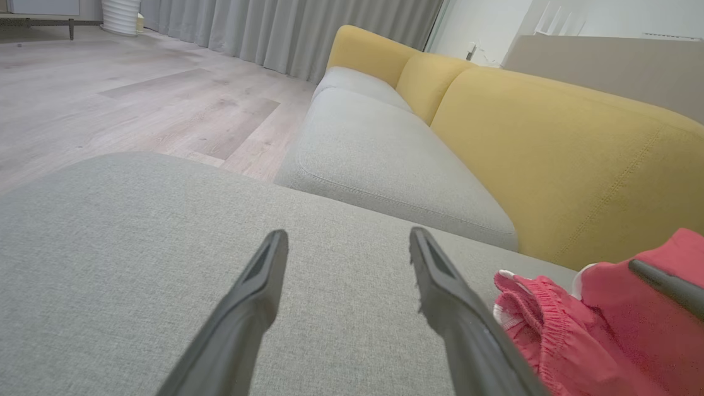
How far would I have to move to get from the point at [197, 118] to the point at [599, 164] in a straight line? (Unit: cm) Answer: 160.1 cm.
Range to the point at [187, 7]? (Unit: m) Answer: 3.214 m.
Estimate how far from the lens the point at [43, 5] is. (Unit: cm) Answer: 171.9 cm.
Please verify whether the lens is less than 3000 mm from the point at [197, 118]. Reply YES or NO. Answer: YES.
